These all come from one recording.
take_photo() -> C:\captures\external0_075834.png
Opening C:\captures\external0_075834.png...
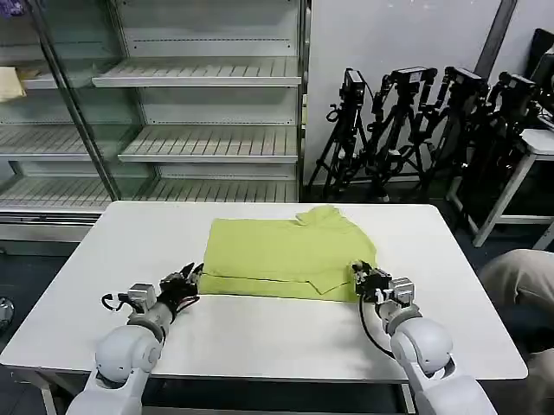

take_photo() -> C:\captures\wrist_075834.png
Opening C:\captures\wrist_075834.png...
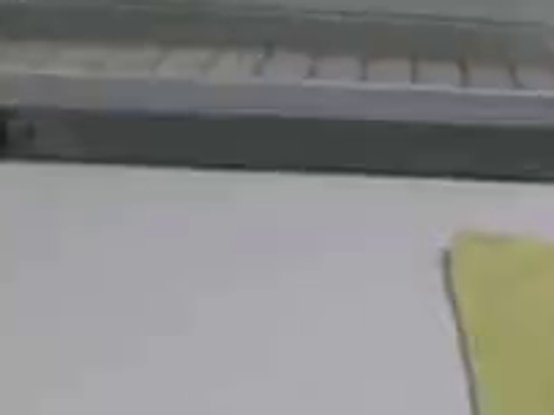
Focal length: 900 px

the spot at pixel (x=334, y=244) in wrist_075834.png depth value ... 46.1 centimeters
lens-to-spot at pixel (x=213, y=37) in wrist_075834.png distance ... 118.4 centimeters
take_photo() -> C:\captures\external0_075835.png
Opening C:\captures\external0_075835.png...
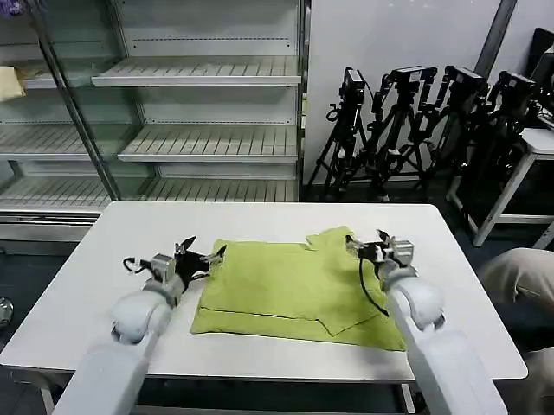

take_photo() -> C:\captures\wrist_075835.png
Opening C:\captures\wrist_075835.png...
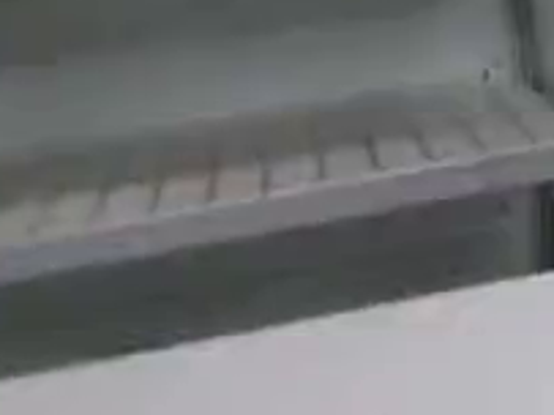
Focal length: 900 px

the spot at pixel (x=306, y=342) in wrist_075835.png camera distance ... 46.7 centimeters
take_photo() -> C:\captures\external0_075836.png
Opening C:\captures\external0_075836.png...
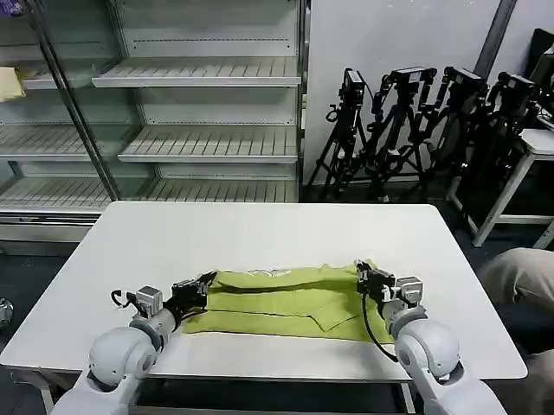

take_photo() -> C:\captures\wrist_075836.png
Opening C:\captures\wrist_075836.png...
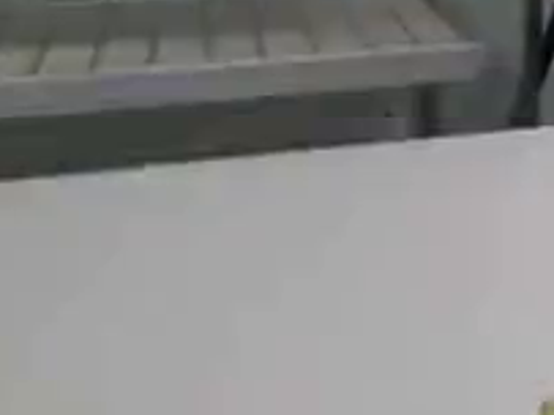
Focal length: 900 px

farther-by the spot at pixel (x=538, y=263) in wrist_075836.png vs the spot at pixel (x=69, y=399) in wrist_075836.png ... 5.5 centimeters
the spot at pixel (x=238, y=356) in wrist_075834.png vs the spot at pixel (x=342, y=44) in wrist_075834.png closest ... the spot at pixel (x=238, y=356) in wrist_075834.png
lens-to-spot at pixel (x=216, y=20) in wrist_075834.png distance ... 126.3 centimeters
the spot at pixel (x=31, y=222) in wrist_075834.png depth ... 49.5 centimeters
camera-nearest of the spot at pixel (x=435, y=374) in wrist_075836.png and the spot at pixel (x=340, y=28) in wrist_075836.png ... the spot at pixel (x=435, y=374) in wrist_075836.png
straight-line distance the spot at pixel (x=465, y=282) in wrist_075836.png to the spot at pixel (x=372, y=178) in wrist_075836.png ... 13.3 centimeters
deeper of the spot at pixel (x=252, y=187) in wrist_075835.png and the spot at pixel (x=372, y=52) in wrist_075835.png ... the spot at pixel (x=372, y=52) in wrist_075835.png
